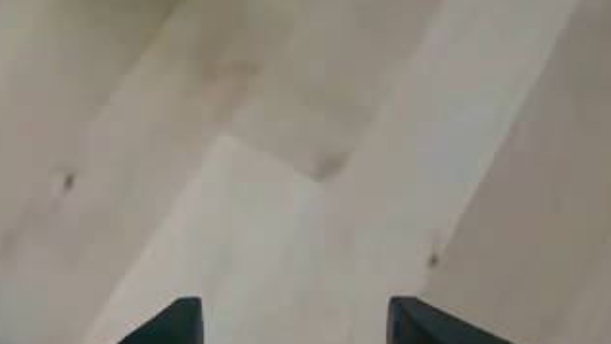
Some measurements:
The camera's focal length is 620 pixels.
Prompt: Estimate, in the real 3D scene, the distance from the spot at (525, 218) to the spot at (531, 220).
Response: about 0.2 centimeters

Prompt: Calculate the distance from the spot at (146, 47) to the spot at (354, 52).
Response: about 8.4 centimeters

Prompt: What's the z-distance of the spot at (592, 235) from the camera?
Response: about 23.3 centimeters

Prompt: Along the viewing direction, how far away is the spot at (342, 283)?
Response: about 22.3 centimeters

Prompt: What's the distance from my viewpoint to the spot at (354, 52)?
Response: about 25.7 centimeters

